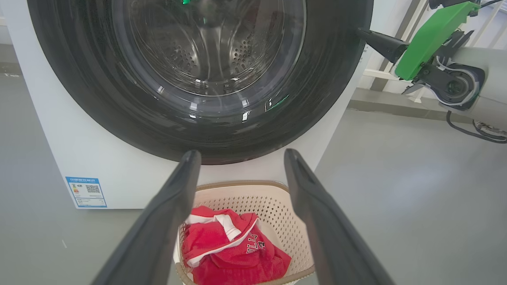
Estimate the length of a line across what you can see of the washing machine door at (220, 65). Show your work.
Real span: about 48.9 cm
Edge pixels: (50, 65), (356, 65)
Span in pixels = 356 - 50 = 306 px
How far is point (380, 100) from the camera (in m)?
1.563
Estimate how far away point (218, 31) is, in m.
0.381
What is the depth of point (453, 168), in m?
1.105
